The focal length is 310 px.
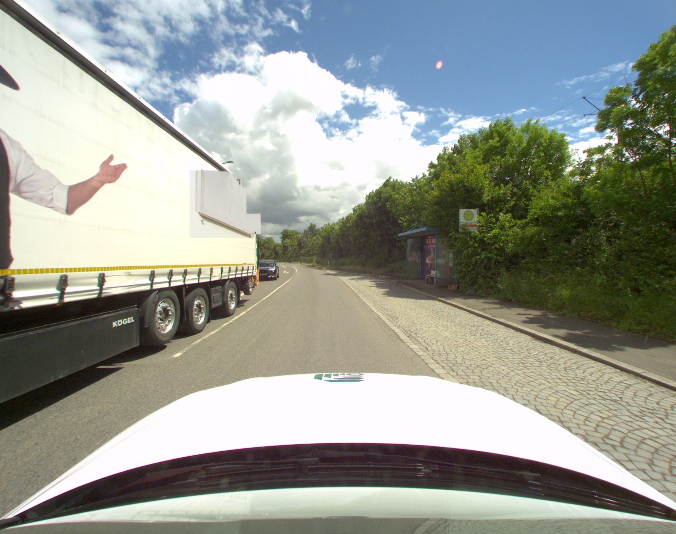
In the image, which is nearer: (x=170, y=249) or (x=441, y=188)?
(x=170, y=249)

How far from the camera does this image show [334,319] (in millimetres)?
7690

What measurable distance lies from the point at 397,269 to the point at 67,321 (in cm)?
2280

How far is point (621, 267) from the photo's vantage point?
26.6ft

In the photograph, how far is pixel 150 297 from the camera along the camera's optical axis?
5.00m

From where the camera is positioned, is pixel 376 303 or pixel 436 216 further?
pixel 436 216

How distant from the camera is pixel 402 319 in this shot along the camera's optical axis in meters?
7.67

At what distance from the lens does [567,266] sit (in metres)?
9.10

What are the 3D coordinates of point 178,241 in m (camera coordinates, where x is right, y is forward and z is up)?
(-2.92, 5.57, 0.46)

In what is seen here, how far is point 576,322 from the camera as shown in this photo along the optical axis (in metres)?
7.03

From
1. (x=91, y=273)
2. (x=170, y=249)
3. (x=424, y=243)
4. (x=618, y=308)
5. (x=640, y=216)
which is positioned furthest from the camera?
(x=424, y=243)

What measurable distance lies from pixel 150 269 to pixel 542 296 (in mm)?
10100

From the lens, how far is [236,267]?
8724mm

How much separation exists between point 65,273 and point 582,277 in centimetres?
1116

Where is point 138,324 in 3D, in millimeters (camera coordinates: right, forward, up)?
(-2956, 4541, -838)

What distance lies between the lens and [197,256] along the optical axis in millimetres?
6367

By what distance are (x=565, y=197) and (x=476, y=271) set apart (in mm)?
3763

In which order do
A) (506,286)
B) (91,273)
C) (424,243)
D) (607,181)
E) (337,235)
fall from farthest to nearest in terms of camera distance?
(337,235) > (424,243) > (506,286) > (607,181) > (91,273)

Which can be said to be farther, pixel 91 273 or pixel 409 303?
pixel 409 303

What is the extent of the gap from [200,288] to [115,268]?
8.98ft

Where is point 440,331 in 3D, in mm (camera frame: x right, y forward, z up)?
(2122, 6492, -1320)

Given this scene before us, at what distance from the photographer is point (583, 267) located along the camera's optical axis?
29.3ft

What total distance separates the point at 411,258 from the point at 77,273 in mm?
17608
